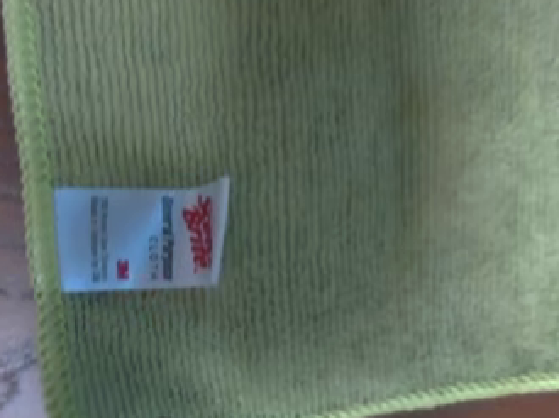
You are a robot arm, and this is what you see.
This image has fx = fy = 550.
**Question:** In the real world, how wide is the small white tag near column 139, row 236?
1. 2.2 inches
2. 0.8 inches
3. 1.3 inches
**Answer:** 2. 0.8 inches

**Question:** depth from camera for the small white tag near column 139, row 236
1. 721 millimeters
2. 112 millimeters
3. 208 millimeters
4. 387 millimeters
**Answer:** 2. 112 millimeters

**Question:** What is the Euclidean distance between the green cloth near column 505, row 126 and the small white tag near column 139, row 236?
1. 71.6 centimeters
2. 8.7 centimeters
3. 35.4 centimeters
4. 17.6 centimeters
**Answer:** 2. 8.7 centimeters

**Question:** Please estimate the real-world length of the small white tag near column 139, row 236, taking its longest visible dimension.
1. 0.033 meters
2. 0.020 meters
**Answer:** 1. 0.033 meters

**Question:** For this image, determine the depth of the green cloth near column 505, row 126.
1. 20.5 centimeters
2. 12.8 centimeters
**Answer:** 2. 12.8 centimeters

